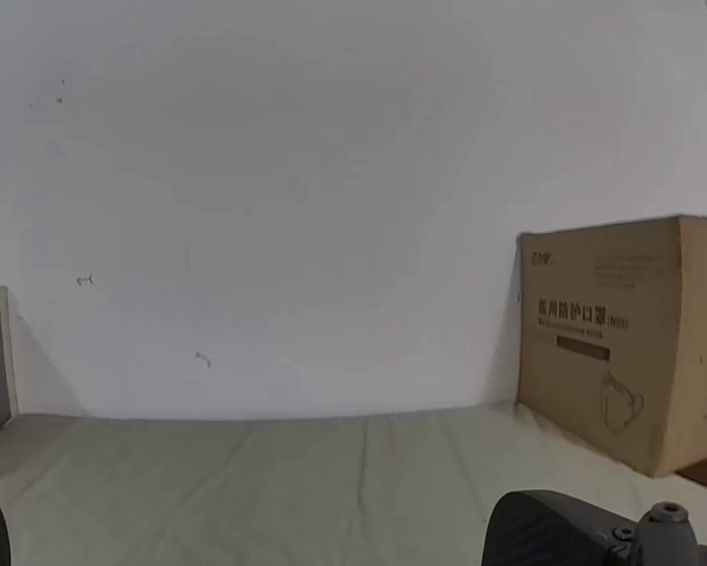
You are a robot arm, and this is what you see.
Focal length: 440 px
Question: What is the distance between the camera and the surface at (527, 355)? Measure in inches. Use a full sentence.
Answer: Seen from the camera, the surface at (527, 355) lies at a depth of 49.5 inches.

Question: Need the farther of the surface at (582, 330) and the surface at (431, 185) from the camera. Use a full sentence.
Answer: Of the surface at (582, 330) and the surface at (431, 185), the more distant from the viewpoint is the surface at (431, 185).

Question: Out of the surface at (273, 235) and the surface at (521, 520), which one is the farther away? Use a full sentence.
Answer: Of the surface at (273, 235) and the surface at (521, 520), the camera is farther from the surface at (273, 235).

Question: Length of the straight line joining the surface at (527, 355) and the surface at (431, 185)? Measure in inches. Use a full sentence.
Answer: The distance of the surface at (527, 355) from the surface at (431, 185) is about 22.2 inches.

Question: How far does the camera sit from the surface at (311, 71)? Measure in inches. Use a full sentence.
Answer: From where the picture was taken, the surface at (311, 71) is about 45.3 inches away.

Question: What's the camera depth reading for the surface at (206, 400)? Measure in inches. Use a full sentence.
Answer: Measured from the camera, the surface at (206, 400) is 44.1 inches away.

